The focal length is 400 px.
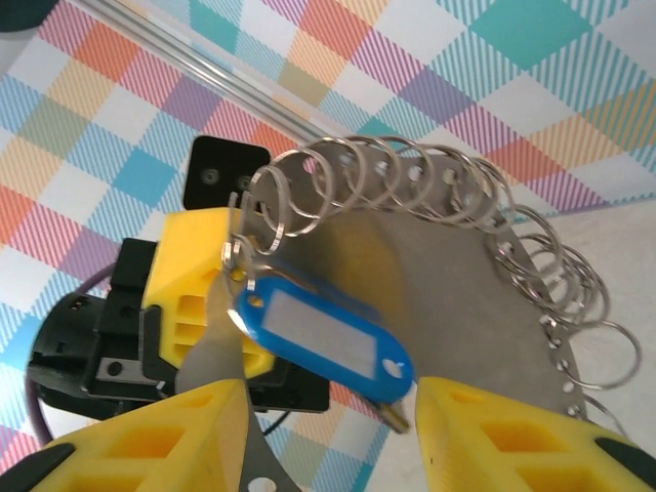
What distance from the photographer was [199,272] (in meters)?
0.11

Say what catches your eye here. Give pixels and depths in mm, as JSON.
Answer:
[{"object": "blue key", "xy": [322, 344], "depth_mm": 96}]

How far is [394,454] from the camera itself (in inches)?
29.18

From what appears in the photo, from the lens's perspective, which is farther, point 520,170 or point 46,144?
point 46,144

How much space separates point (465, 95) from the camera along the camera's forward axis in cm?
55.0

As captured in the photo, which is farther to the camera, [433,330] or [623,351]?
[623,351]

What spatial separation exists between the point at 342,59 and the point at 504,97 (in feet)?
0.78

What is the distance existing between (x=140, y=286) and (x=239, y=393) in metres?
0.11

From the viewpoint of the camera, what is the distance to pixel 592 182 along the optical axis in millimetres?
588

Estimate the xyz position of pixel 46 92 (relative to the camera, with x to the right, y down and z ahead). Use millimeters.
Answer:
(-499, -279, 719)

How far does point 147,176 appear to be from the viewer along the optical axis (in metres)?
0.76

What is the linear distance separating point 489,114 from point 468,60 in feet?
0.32

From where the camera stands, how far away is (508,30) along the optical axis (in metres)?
0.43

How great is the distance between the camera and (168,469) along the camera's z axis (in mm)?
58

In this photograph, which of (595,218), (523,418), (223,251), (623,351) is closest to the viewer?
(523,418)

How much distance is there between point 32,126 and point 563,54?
0.82 meters

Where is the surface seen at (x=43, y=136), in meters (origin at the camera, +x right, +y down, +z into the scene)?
(-0.500, -0.198, 0.713)

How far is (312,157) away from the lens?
0.10 m
